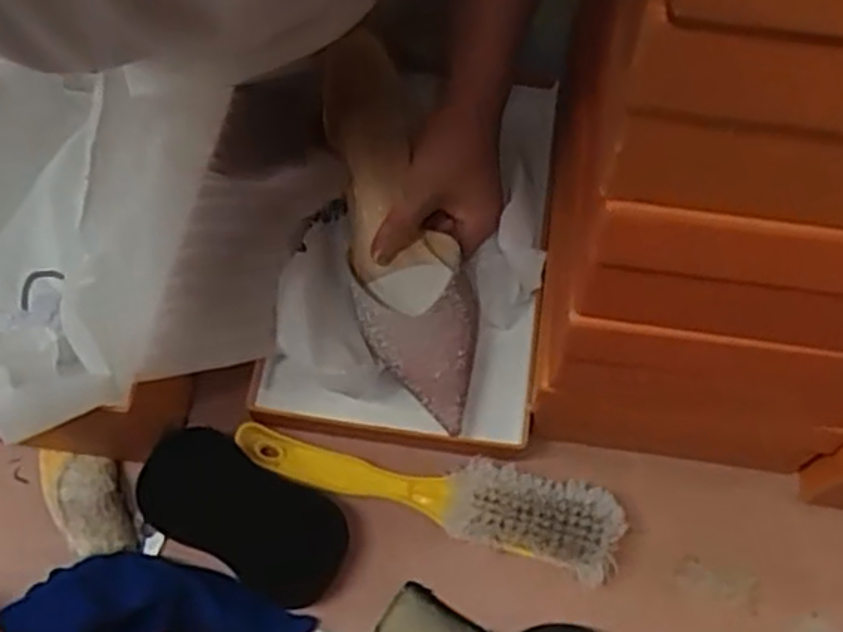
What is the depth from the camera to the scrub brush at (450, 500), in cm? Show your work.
Opposite edges: (238, 426), (614, 559)
Actual size parallel to the image plane ≈ 24.0 cm
Size in pixels = sqrt((614 - 238)^2 + (559 - 426)^2) = 399 px
Focal length ≈ 870 px
Distance from the camera = focal length * actual size / size in pixels = 870 * 24.0 / 399 = 52.3 cm
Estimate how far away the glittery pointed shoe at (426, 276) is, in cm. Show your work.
Opposite edges: (327, 48), (456, 435)
Actual size parallel to the image plane ≈ 26.6 cm
Size in pixels = sqrt((456 - 327)^2 + (435 - 48)^2) = 408 px
Distance from the camera = focal length * actual size / size in pixels = 870 * 26.6 / 408 = 56.7 cm
